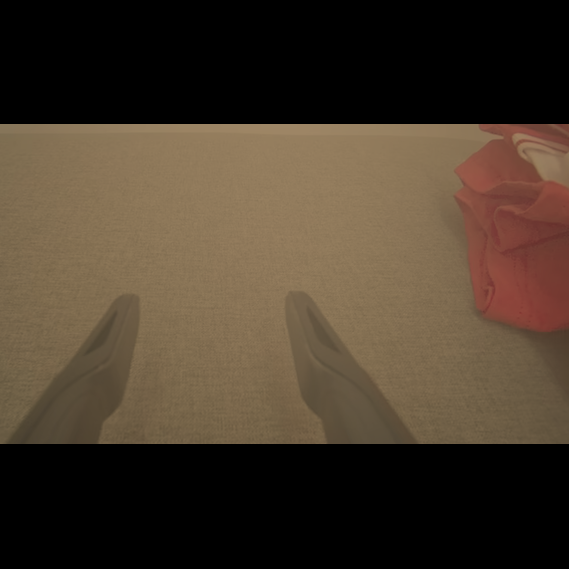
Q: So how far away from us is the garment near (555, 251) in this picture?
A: ~19.4 centimetres.
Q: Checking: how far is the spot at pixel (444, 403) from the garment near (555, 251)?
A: ~10.0 centimetres.
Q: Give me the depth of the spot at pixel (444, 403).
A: ~15.2 centimetres.
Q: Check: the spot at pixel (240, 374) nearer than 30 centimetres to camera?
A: Yes.
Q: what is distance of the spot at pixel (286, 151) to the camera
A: ~32.0 centimetres.
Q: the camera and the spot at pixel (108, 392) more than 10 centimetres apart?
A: No.
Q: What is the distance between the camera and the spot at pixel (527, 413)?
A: ~15.5 centimetres.
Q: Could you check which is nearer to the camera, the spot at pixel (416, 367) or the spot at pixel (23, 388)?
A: The spot at pixel (23, 388).
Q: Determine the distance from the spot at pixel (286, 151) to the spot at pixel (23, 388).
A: ~26.7 centimetres.
